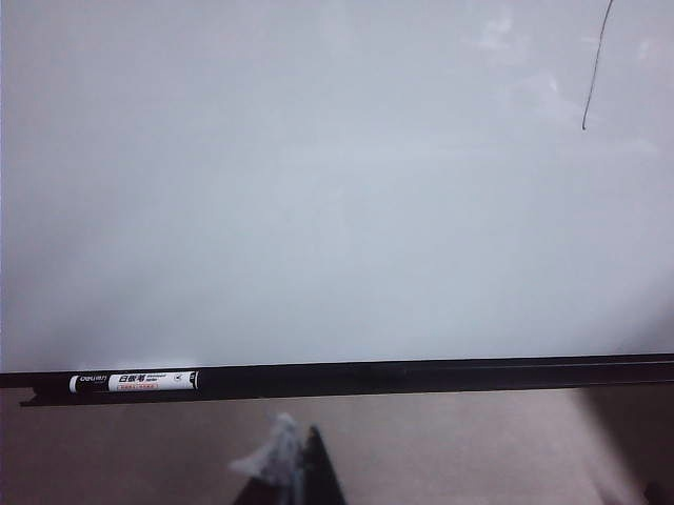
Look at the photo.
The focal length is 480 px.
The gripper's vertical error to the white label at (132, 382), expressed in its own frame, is 22 cm down.
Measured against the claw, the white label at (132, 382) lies left.
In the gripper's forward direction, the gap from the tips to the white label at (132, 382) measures 25 cm.
